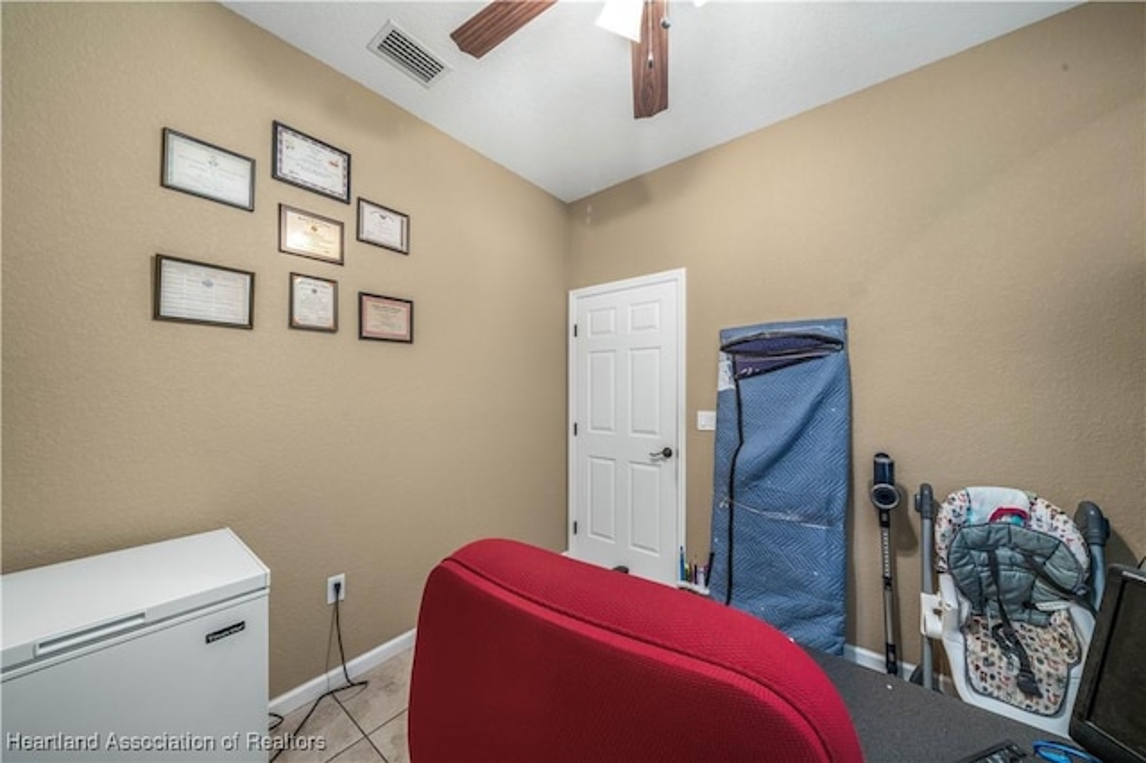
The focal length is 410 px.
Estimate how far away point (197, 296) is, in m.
1.542
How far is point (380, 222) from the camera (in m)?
2.076
